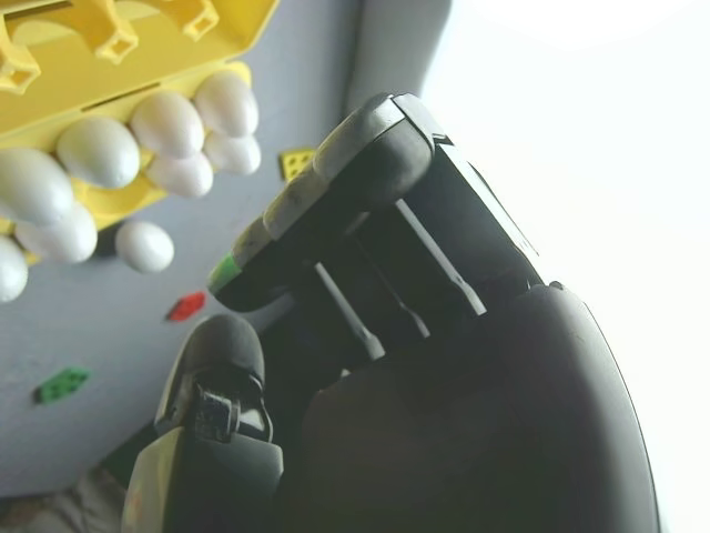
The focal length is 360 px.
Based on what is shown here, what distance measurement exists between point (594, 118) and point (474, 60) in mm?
117

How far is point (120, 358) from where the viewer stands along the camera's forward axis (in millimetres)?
489

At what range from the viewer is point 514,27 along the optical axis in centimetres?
29.6

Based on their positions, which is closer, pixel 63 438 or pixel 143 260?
pixel 143 260

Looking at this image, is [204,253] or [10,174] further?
[204,253]

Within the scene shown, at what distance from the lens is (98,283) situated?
0.365 m

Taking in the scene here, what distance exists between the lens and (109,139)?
8.39 inches

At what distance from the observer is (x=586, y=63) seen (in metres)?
0.287

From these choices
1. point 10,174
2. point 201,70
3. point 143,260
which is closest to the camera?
point 10,174

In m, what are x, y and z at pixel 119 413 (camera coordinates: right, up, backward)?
(-0.437, -0.219, -0.608)

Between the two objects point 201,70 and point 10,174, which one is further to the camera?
point 201,70

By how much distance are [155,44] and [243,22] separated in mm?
59

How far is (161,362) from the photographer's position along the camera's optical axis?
0.591m

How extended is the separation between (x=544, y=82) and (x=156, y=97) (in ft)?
0.987

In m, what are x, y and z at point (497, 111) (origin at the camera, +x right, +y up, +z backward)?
(0.115, 0.168, -0.358)

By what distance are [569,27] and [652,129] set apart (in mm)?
106

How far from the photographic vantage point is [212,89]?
0.841ft

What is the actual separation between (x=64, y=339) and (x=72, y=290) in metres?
0.076

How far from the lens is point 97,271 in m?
0.352

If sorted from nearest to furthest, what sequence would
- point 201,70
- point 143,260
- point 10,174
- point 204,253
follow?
point 10,174, point 201,70, point 143,260, point 204,253

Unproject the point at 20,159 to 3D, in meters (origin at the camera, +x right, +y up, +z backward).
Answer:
(-0.192, 0.066, -0.190)

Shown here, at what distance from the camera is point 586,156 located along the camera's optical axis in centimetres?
34.2

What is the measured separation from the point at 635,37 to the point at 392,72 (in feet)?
0.720
